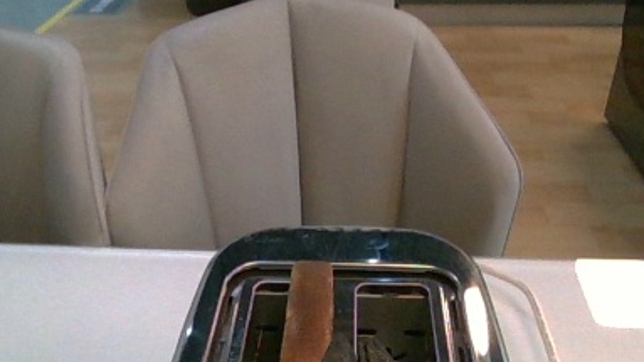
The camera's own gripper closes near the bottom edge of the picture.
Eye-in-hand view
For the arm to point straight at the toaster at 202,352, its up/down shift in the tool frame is 15 cm down.
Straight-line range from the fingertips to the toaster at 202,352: 23 cm.
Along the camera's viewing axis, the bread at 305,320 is 27 cm out.
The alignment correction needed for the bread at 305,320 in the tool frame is 1 cm left and 10 cm down.
